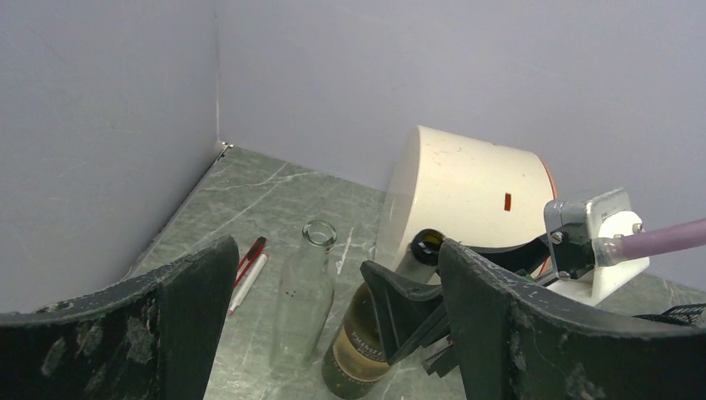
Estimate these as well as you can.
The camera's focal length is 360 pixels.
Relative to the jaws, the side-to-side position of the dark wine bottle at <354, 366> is 0.8 cm right.
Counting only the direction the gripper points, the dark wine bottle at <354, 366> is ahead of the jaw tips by 2.1 cm.
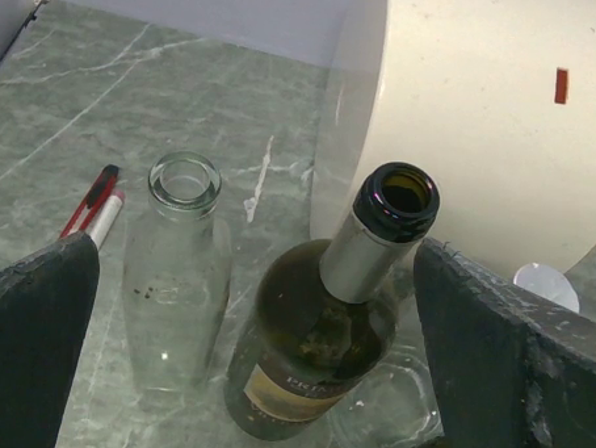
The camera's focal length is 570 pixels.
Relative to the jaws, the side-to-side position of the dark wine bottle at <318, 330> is 2.5 cm right.
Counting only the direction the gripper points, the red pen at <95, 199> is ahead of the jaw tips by 21.7 cm.
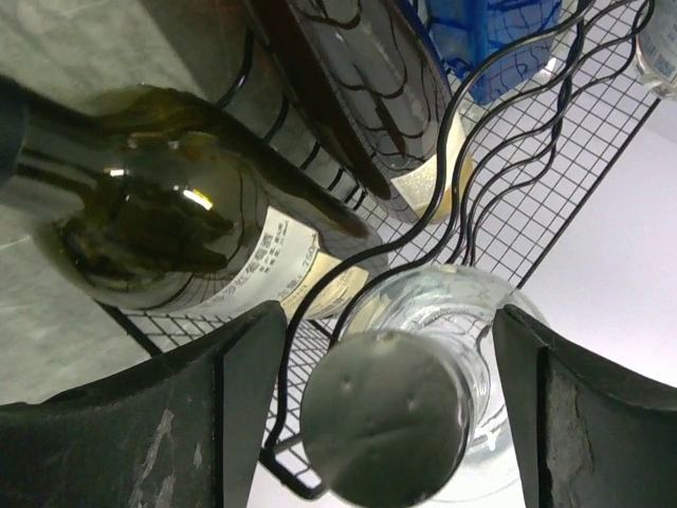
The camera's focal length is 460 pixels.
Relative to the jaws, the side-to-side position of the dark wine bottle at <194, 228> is 5.8 cm left.
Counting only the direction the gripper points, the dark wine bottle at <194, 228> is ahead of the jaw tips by 1.1 cm.
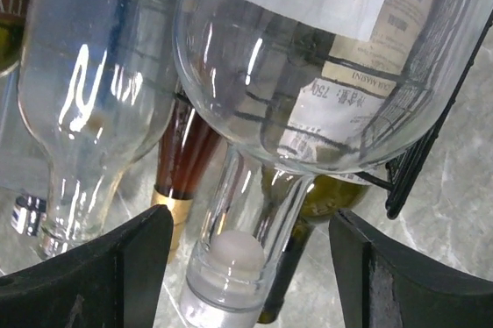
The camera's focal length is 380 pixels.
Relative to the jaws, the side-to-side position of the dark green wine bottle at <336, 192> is 4.7 cm right.
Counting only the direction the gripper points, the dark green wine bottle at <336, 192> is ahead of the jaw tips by 5.3 cm.
